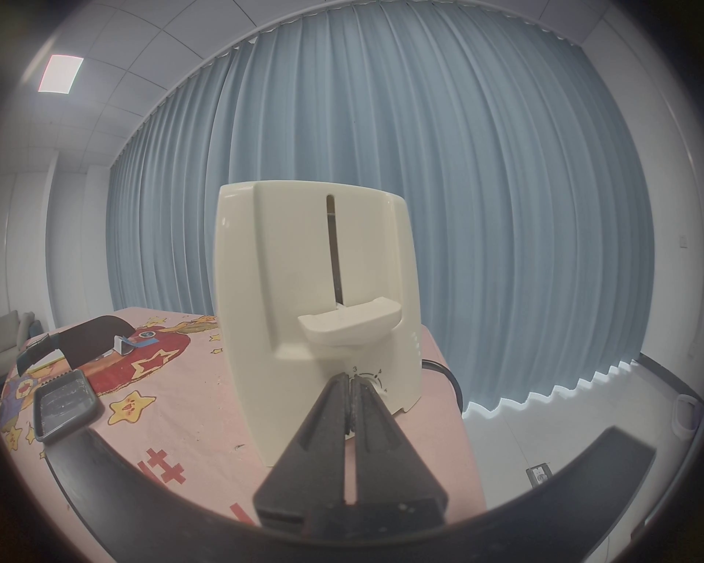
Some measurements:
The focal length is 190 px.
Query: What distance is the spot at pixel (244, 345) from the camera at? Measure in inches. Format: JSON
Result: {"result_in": 3}
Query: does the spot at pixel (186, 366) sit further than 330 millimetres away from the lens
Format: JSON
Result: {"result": false}
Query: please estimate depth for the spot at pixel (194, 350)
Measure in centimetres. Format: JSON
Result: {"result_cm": 23}
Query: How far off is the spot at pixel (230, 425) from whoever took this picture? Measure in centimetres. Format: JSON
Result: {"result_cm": 11}
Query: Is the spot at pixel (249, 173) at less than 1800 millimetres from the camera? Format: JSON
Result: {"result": true}
